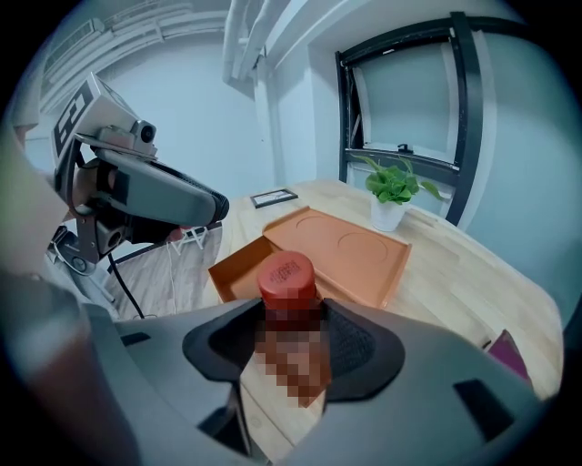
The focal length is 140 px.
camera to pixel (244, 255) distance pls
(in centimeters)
26.0 centimeters

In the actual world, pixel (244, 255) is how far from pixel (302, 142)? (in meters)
1.188 meters

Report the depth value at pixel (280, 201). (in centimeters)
60.7 centimeters

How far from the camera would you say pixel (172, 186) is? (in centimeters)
6.7 centimeters

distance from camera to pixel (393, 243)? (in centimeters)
20.6 centimeters

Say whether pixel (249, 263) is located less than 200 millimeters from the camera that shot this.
no

